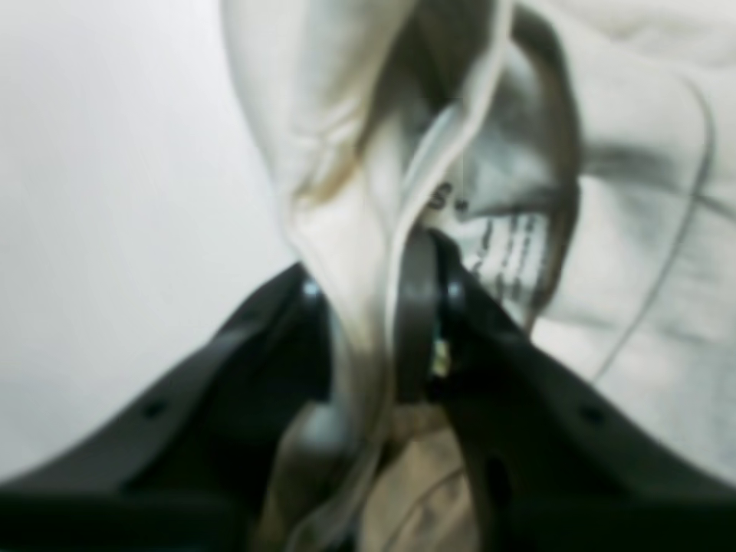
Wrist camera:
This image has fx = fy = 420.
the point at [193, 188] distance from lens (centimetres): 11.0
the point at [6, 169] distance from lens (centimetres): 10.4
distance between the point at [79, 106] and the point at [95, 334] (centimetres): 6.0
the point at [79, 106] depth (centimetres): 10.2
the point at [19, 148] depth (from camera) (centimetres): 10.3
